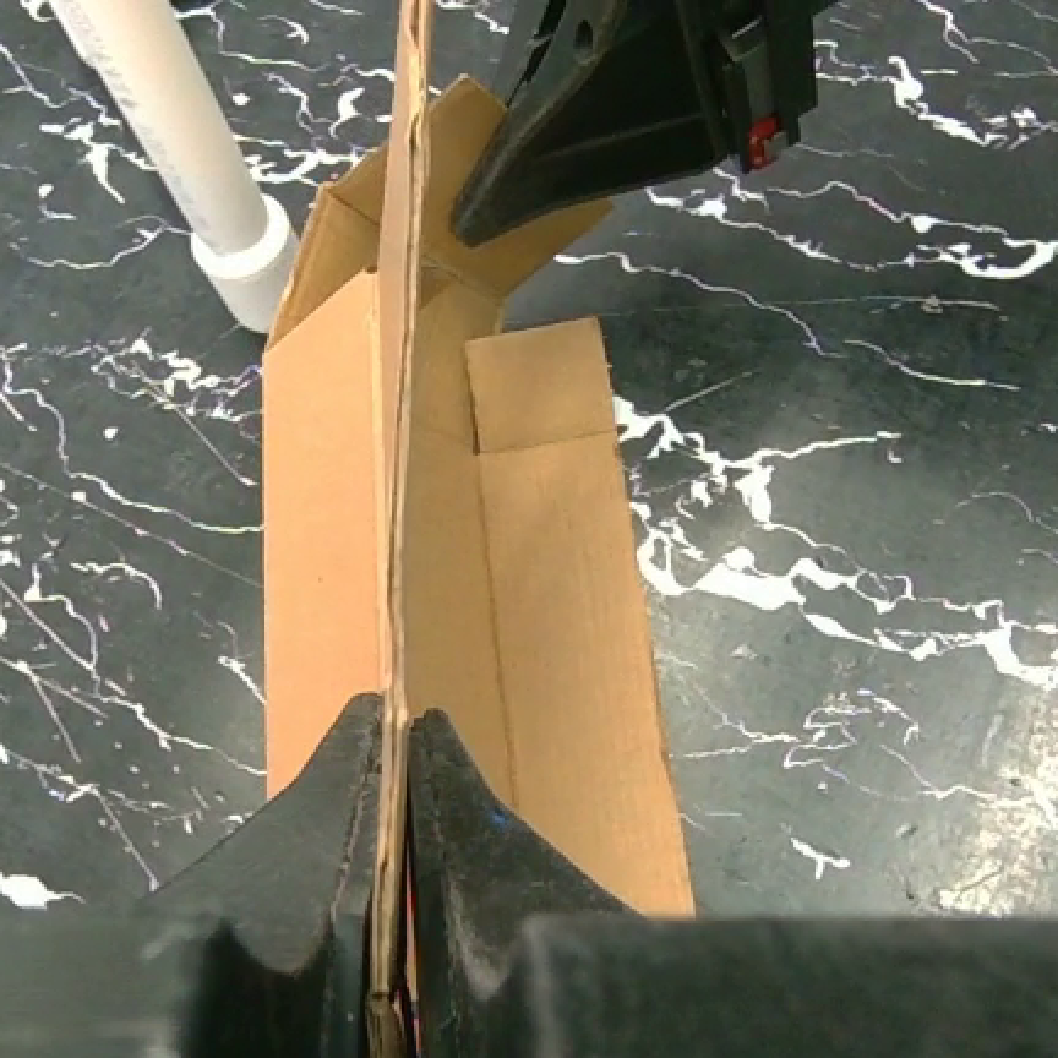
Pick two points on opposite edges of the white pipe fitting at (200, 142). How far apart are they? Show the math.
Physical span ≈ 2.4 cm
Edge pixels: (156, 168), (228, 127)
Span in pixels = √((228 − 156)² + (168 − 127)²) = 83 px
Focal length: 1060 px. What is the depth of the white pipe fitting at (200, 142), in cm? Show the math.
Depth = focal length × physical span ÷ span in pixels = 1060 × 2.4 ÷ 83 = 30.7 cm
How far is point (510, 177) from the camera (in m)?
0.298
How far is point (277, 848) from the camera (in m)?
0.091
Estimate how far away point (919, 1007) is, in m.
0.031
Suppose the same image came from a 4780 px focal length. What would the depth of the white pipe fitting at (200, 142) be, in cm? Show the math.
Depth = focal length × physical span ÷ span in pixels = 4780 × 2.4 ÷ 83 = 138.2 cm
